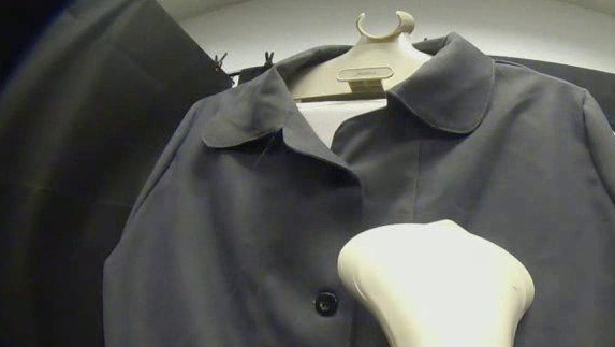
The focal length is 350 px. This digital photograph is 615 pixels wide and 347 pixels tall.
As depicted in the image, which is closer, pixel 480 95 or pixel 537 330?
pixel 537 330

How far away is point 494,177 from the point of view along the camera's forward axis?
8.44 inches

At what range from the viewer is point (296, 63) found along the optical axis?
13.58 inches

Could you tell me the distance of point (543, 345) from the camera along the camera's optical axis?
0.469ft

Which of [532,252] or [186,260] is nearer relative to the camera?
[532,252]

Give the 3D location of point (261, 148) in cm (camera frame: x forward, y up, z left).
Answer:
(28.6, 2.4, 3.8)

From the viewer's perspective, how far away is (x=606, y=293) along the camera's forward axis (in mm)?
139

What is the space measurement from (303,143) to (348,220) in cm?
7.3

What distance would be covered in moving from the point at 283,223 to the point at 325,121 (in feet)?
0.331

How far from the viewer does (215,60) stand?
1326mm

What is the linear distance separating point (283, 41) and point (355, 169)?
2.058m

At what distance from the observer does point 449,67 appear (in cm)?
25.8

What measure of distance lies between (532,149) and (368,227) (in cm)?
13.7

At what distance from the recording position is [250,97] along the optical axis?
0.331m

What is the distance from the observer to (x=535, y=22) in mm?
1699

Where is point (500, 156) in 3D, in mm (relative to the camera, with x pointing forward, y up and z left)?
(222, 19, -132)

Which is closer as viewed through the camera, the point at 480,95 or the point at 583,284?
the point at 583,284
